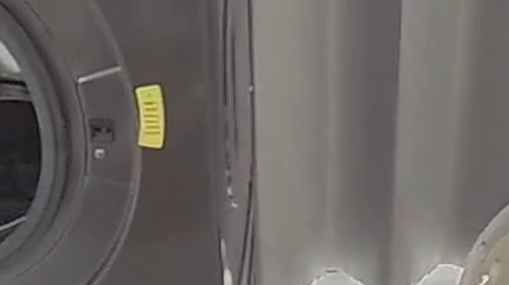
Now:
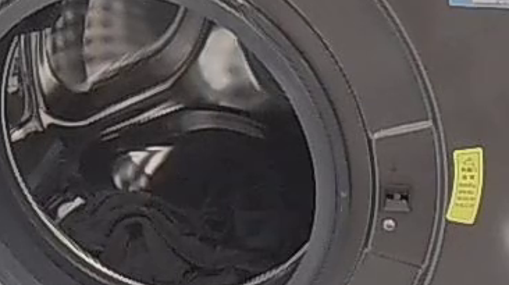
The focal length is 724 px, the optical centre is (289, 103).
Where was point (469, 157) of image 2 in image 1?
[149, 93]
